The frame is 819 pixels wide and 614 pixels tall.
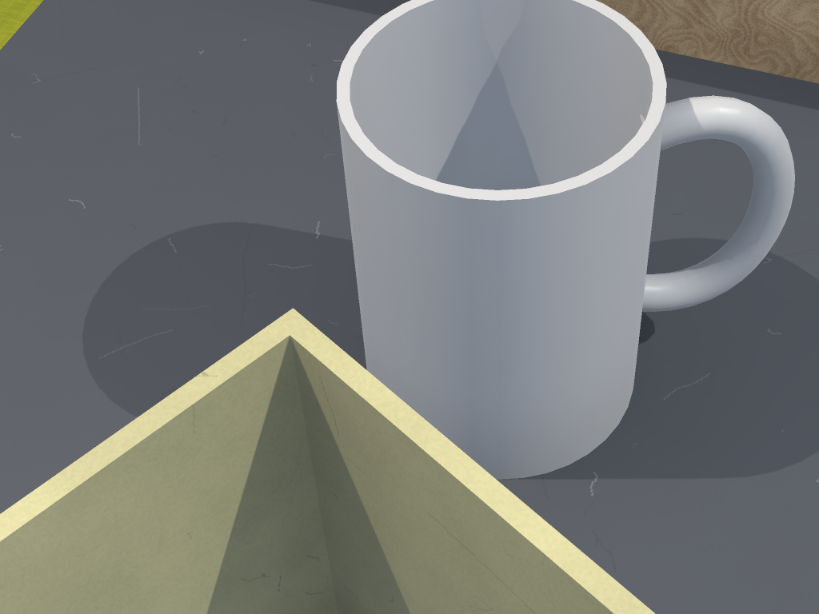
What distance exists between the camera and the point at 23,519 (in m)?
0.238

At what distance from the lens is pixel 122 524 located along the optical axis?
25.7 centimetres

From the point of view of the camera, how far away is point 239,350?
10.17 inches

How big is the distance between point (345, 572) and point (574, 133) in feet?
0.428

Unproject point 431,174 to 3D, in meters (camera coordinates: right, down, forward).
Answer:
(0.006, -0.035, 0.389)

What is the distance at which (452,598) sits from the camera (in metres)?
0.272

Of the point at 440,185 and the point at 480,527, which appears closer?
the point at 480,527

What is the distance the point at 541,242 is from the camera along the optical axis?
1.030 feet

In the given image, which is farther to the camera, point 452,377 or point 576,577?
point 452,377

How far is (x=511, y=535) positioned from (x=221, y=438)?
59 millimetres

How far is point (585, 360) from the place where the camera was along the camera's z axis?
0.352 metres

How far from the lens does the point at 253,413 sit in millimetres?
266

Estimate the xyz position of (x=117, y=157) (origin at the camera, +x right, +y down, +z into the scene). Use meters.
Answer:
(-0.093, -0.048, 0.468)

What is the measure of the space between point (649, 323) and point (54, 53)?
0.229 m

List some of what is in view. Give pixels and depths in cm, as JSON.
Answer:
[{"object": "mug", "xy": [533, 266], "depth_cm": 31.9}]

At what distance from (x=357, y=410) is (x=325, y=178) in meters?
0.210

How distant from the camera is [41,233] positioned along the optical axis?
17.60 inches
